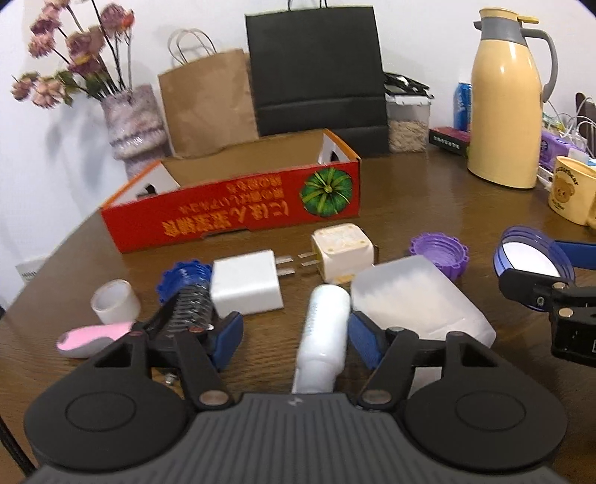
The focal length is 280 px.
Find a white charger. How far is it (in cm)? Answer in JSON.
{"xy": [245, 283], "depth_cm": 20.1}
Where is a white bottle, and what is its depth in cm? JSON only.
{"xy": [321, 352], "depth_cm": 13.0}
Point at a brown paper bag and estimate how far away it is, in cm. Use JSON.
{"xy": [208, 99], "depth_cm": 49.5}
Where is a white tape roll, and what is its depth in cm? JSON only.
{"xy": [123, 305], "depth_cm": 20.6}
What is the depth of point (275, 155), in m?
0.491
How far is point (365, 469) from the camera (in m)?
0.037
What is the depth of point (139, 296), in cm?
24.7
